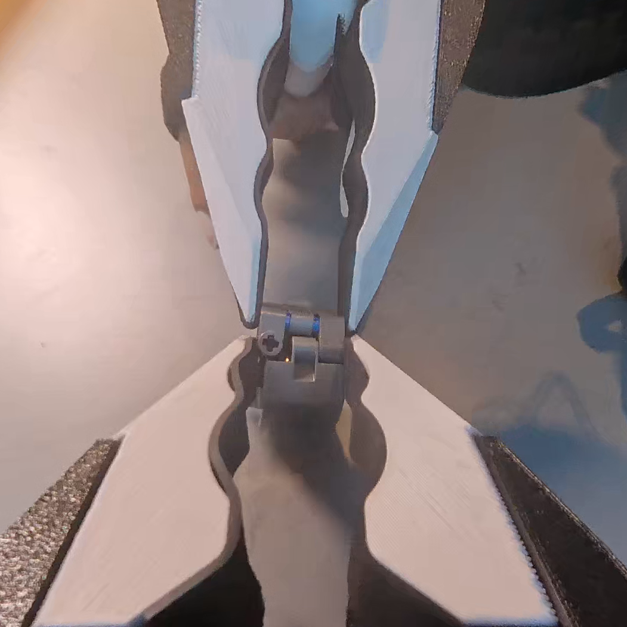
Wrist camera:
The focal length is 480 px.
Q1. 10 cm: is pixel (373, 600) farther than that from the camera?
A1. No.

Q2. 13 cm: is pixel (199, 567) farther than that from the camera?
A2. No.

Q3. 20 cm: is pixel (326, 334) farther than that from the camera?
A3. No.

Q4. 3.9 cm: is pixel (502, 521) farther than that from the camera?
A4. Yes.

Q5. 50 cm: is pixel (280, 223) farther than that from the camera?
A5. No.

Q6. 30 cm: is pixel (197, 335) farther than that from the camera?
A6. No.

